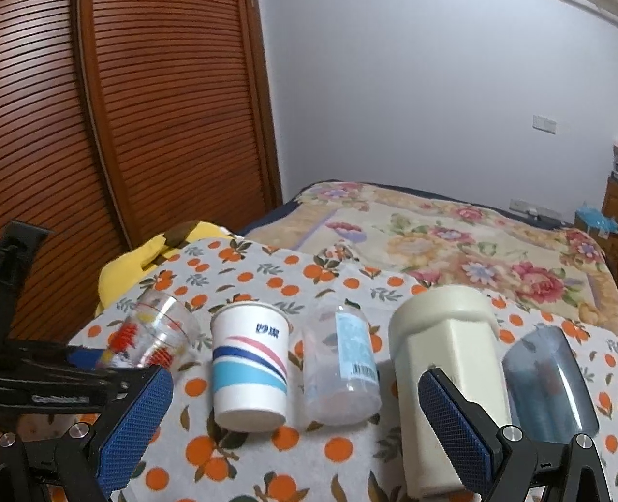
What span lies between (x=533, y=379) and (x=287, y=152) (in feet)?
7.552

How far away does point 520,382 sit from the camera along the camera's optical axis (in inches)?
6.72

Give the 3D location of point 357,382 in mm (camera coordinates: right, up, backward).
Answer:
(32, -83, -175)

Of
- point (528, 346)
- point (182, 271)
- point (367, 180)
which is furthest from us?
point (367, 180)

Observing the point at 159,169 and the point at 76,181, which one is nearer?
the point at 76,181

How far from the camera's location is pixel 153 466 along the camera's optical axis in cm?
16.0

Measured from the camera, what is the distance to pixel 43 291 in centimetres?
52.3

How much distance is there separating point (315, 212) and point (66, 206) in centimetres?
83.0

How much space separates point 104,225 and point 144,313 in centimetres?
65.3

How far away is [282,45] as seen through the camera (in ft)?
5.889

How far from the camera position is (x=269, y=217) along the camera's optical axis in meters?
1.122

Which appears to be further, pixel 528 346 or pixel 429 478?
pixel 528 346

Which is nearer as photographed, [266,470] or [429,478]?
[429,478]

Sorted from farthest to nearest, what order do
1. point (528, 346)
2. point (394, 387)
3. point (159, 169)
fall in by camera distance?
point (159, 169) → point (394, 387) → point (528, 346)

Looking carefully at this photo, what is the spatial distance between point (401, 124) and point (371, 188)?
828 mm

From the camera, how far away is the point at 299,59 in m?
1.817

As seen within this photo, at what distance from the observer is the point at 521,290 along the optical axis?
0.698 metres

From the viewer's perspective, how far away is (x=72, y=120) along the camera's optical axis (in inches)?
20.71

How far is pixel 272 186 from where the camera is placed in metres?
1.351

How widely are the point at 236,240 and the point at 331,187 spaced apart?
964 mm

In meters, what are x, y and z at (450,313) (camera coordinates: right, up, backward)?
(0.093, -0.038, -0.176)

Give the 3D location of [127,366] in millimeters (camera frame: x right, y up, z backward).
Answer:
(-132, -81, -175)

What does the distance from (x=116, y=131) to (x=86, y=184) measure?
0.162m
